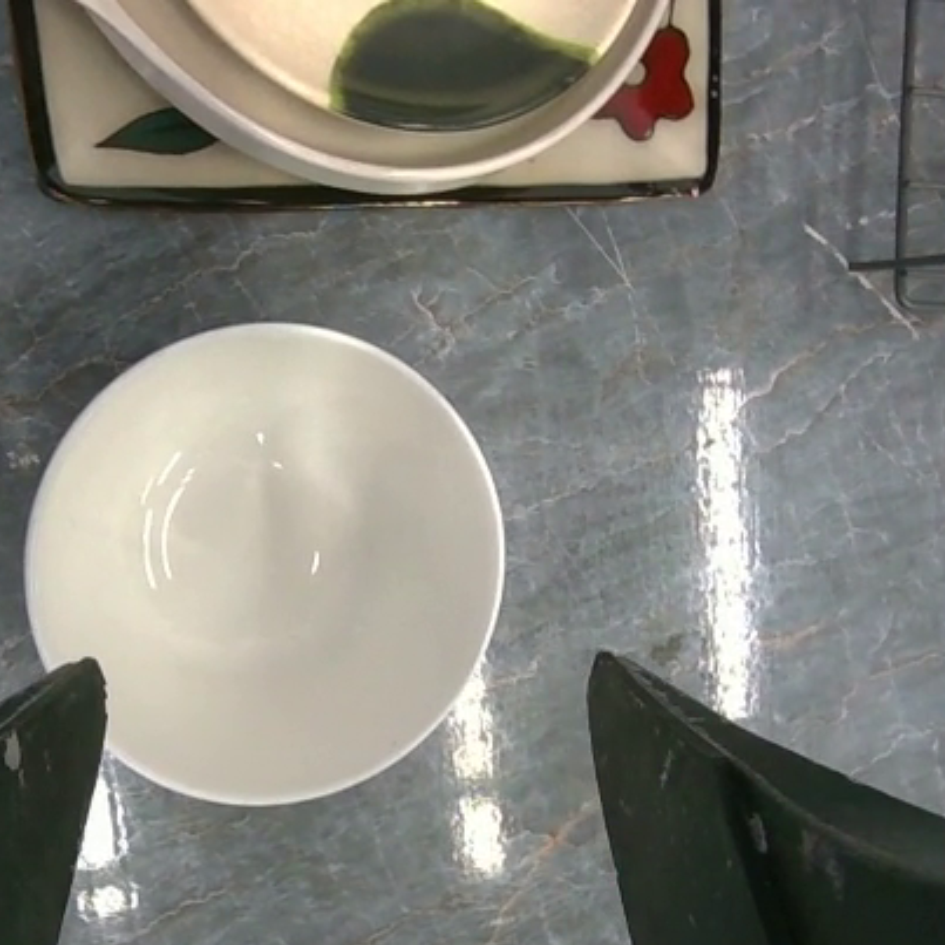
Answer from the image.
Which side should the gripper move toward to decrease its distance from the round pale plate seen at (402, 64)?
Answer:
right
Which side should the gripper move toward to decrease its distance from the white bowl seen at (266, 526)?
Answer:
left
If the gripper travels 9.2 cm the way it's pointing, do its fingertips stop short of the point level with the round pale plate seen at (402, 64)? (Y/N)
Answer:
Y
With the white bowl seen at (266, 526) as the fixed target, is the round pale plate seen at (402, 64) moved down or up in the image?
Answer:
down
